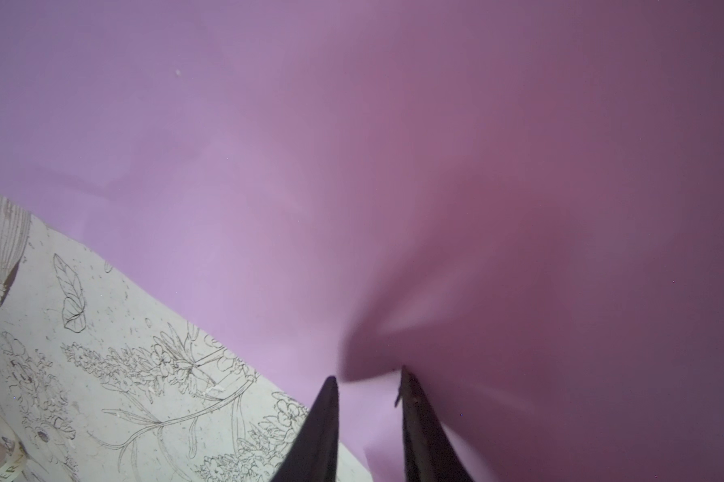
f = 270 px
Along the approach direction, how far must the gripper still advance to reach the paper at pixel <126, 400>? No need to be exact.
Roughly 8 centimeters.

Sideways adjustment for the paper at pixel <126, 400>? No need to be exact.
Left 19 centimeters.

In camera terms, does the TCP go up or down to point at the paper at pixel <126, 400>?
Down.

